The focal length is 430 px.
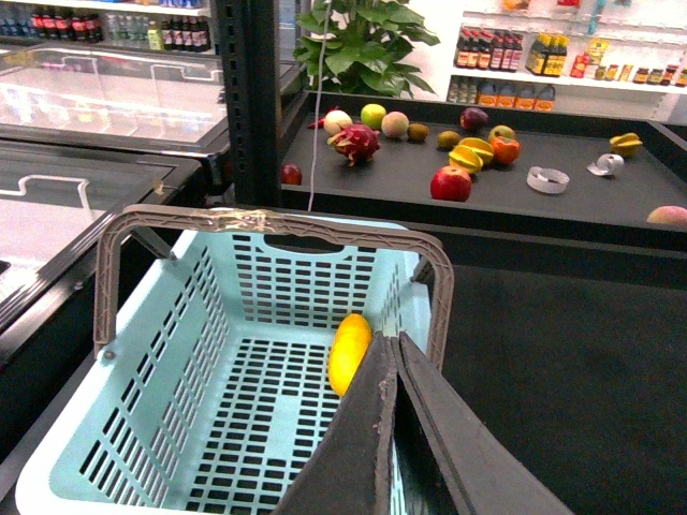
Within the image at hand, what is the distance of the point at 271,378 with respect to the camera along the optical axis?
0.586 meters

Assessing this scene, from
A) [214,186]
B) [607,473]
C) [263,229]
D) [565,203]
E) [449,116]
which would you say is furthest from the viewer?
[449,116]

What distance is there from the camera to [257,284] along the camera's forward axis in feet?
2.012

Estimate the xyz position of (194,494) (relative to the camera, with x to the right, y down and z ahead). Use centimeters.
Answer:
(-16.1, 25.1, 46.2)

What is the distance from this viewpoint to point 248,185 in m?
0.809

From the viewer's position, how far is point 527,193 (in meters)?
1.119

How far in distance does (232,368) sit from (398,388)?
546mm

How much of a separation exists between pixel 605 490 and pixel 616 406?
139 millimetres

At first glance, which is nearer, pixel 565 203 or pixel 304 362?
pixel 304 362

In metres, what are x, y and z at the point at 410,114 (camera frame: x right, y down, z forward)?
(0.234, -0.518, 1.482)

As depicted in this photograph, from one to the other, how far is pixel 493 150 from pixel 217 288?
0.947 m

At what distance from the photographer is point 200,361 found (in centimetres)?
53.2

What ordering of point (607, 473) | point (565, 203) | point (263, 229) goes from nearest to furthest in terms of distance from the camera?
1. point (263, 229)
2. point (607, 473)
3. point (565, 203)

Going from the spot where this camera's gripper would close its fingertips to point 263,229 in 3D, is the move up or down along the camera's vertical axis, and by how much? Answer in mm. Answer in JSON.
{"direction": "up", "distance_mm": 48}

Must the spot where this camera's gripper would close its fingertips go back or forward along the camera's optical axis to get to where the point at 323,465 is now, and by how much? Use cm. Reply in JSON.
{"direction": "back", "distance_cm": 3.9}

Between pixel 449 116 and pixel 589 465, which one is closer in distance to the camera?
pixel 589 465

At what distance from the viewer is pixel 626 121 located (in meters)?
1.446

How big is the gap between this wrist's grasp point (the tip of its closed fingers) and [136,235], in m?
0.361

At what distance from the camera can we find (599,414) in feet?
1.927

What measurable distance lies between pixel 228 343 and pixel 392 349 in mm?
570

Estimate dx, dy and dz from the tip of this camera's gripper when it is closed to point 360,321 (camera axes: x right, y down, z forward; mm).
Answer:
(15, 60, 503)

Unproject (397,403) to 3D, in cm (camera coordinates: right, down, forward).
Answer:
(1.1, 3.0, 9.0)

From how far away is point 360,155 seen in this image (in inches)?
45.49

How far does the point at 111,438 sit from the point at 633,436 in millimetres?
622

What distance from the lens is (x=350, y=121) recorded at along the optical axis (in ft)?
4.200

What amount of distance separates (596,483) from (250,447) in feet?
1.368
